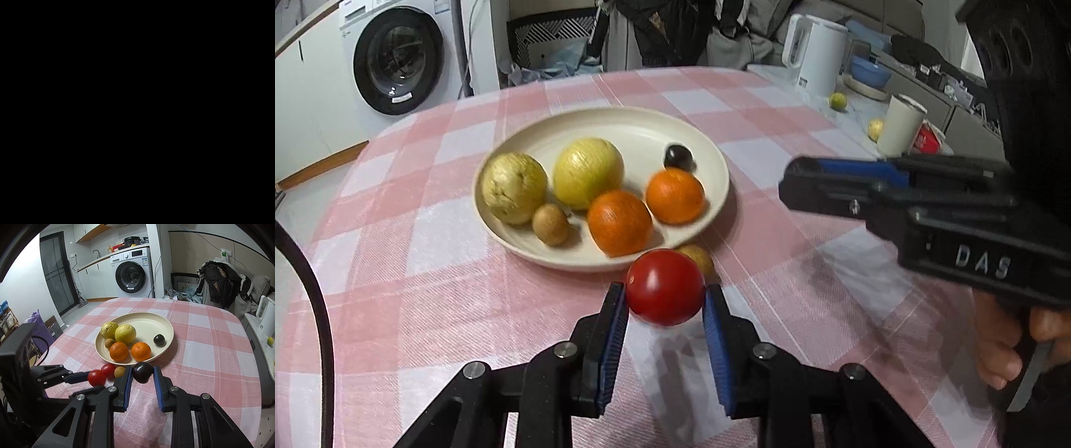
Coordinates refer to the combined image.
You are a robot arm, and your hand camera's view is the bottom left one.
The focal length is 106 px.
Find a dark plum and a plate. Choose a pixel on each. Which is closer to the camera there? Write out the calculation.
Dark plum: at (142, 374), depth ≈ 11.2 cm
Plate: at (154, 324), depth ≈ 29.8 cm
Compare the depths: 11.2 < 29.8
Answer: dark plum
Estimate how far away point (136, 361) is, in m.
0.217
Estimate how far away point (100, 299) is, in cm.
194.5
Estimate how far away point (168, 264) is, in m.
1.154
